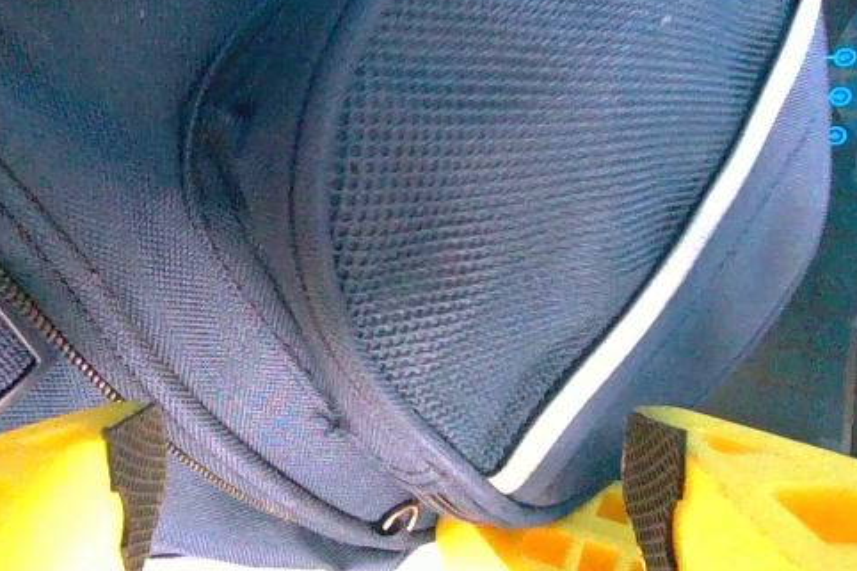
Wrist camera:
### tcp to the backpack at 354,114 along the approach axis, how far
Close to 23 mm.

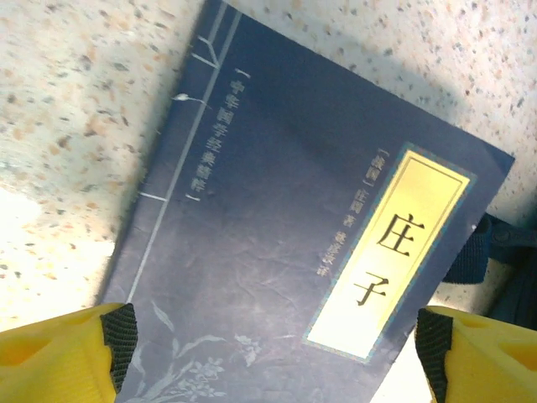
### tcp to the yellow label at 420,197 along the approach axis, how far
Close to 51 mm.

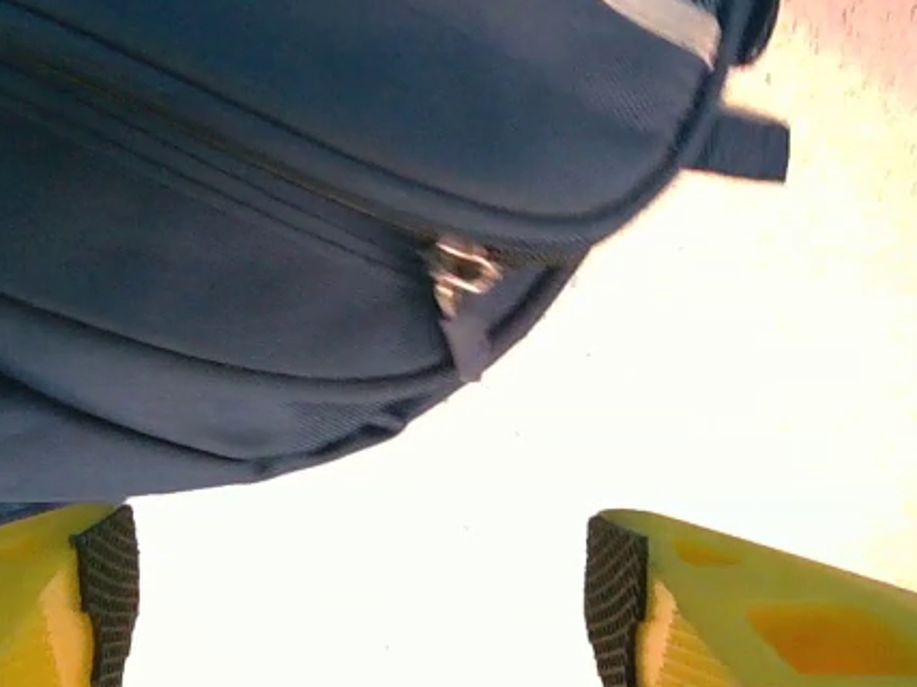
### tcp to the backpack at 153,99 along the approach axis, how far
Close to 51 mm.

